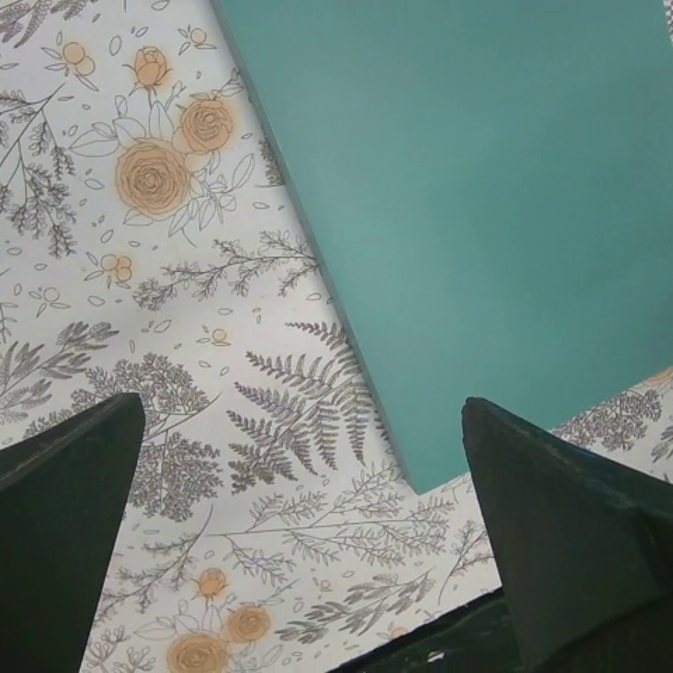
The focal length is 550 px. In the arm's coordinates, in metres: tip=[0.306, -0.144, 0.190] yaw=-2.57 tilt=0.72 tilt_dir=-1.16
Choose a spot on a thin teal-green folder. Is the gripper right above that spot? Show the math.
Thin teal-green folder: pixel (487, 157)
Going straight down, the gripper lands at: (262, 322)
Error right in the image ≈ 0.127 m
Error up in the image ≈ 0.094 m
Image right, in the arm's axes = (cos(yaw), sin(yaw)) = (cos(-2.57), sin(-2.57)) = (-0.841, -0.541)
Image up, in the arm's axes = (-sin(yaw), cos(yaw)) = (0.541, -0.841)
Move = error right × image right + error up × image up = 0.127 × (-0.841, -0.541) + 0.094 × (0.541, -0.841) = (-0.056, -0.148) m
New position = tip + move = (0.306, -0.144) + (-0.056, -0.148) = (0.250, -0.292) m
Distance to move = √((-0.056)² + (-0.148)²) = 0.158 m
Lined up (within 0.02 m)? 0.158 ≥ 0.02, so no
